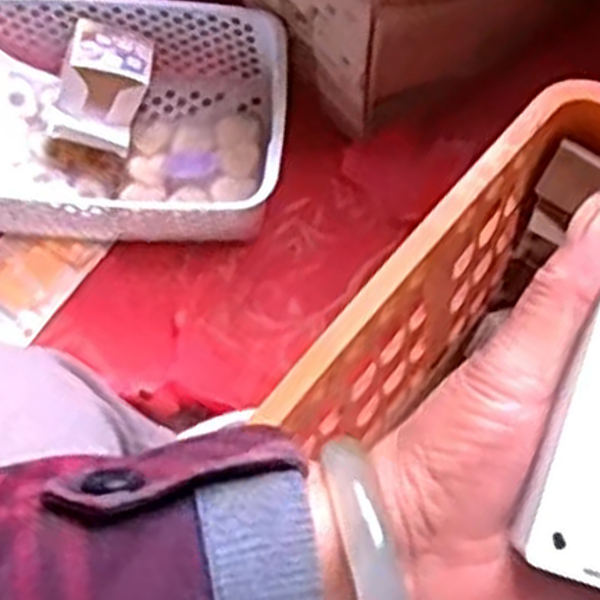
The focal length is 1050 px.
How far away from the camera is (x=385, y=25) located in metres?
0.777

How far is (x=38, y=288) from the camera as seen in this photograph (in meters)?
0.916

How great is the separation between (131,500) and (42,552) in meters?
0.025

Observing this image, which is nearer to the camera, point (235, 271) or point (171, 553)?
point (171, 553)

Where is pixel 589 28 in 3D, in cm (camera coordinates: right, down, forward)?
(28.1, -26.4, 97.8)

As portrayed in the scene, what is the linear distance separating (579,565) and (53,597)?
141 millimetres

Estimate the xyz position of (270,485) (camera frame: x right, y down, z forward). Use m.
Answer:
(-0.007, 0.052, 0.311)

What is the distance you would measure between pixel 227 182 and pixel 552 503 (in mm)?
637

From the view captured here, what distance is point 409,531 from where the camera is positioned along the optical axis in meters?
0.307

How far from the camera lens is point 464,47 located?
87.1cm

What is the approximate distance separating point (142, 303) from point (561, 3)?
0.441 m

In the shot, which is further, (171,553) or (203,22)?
(203,22)

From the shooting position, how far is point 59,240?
93.0 cm

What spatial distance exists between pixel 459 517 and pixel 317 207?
0.630 metres

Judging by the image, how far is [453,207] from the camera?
599mm

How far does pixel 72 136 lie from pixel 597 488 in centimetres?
68.0

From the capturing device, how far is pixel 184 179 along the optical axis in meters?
0.911

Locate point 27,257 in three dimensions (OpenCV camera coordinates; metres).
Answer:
(-0.227, -0.039, 0.931)

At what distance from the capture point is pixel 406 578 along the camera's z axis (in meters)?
0.308

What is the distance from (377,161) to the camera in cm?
93.1
